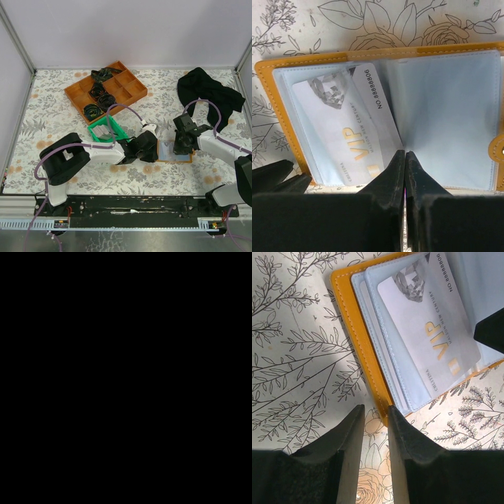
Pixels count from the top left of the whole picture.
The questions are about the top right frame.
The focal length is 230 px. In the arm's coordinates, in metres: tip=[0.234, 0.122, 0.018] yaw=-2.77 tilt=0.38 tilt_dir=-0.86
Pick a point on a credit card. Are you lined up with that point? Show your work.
Credit card: at (339, 123)
Going straight down, the gripper lands at: (408, 143)
Offset right in the picture ≈ -0.044 m
Offset up in the picture ≈ 0.019 m
Picture right, in the arm's axes = (cos(yaw), sin(yaw)) = (cos(-2.77), sin(-2.77)) = (-0.932, -0.363)
Picture up, in the arm's axes = (-sin(yaw), cos(yaw)) = (0.363, -0.932)
Move = offset right · picture right + offset up · picture up = -0.044 · (-0.932, -0.363) + 0.019 · (0.363, -0.932) = (0.048, -0.002) m
New position = tip + move = (0.234, 0.122) + (0.048, -0.002) = (0.282, 0.120) m
Length of the move = √(0.048² + (-0.002)²) = 0.048 m
Lined up (within 0.02 m)? 0.048 ≥ 0.02, so no
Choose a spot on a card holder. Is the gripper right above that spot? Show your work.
Card holder: at (444, 115)
Going straight down, the gripper lands at: (408, 143)
Offset right in the picture ≈ 0.024 m
Offset up in the picture ≈ 0.028 m
Picture right, in the arm's axes = (cos(yaw), sin(yaw)) = (cos(-2.77), sin(-2.77)) = (-0.932, -0.363)
Picture up, in the arm's axes = (-sin(yaw), cos(yaw)) = (0.363, -0.932)
Move = offset right · picture right + offset up · picture up = 0.024 · (-0.932, -0.363) + 0.028 · (0.363, -0.932) = (-0.012, -0.035) m
New position = tip + move = (0.234, 0.122) + (-0.012, -0.035) = (0.222, 0.087) m
Length of the move = √((-0.012)² + (-0.035)²) = 0.037 m
Lined up (within 0.02 m)? 0.037 ≥ 0.02, so no
